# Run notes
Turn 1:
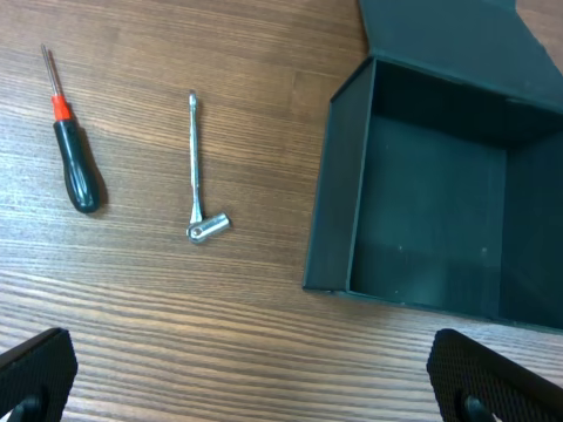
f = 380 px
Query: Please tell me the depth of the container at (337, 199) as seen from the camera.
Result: 297 mm.
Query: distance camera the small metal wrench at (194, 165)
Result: 316 mm.
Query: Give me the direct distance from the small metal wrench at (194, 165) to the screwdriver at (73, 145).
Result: 95 mm.
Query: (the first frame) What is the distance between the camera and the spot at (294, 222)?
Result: 338 mm.
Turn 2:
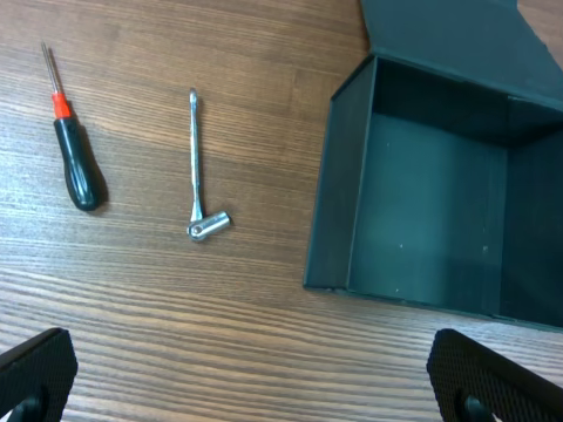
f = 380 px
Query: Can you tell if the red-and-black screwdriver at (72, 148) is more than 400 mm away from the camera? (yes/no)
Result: No.
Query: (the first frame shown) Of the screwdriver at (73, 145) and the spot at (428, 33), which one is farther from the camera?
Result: The spot at (428, 33).
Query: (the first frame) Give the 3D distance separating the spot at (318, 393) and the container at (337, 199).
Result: 164 mm.
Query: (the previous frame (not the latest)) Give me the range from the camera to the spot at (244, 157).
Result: 335 mm.
